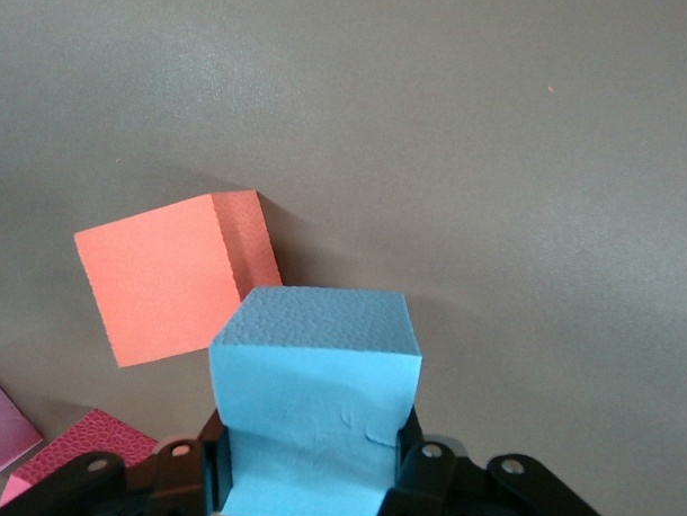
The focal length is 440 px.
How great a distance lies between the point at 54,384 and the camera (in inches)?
10.06

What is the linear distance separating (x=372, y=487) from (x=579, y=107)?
0.189 m

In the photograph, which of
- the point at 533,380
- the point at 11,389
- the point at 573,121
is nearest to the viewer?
the point at 573,121

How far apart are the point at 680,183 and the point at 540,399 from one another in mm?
126

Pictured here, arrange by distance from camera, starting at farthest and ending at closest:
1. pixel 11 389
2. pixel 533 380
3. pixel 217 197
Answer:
pixel 11 389 > pixel 533 380 > pixel 217 197

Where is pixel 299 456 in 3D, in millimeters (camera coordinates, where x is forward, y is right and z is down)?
(129, -13, 59)

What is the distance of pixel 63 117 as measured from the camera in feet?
0.750

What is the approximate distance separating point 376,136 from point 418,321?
0.097m

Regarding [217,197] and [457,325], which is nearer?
[217,197]

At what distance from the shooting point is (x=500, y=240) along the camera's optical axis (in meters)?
0.218

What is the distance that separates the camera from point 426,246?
8.74 inches

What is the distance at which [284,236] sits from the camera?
0.749 feet

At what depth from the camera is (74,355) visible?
251mm

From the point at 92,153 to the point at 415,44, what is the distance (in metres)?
0.175

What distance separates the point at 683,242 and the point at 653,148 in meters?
0.049

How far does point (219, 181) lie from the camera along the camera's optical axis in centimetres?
22.7

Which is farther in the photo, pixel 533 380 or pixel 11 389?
pixel 11 389

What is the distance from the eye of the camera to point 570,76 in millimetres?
203

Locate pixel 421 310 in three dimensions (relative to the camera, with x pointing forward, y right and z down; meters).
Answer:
(0.228, 0.041, 0.027)

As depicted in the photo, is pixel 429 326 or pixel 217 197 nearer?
pixel 217 197

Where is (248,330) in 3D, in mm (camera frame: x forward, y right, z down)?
(130, -28, 22)

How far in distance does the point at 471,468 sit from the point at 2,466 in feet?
0.847

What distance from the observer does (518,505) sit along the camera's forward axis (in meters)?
0.094
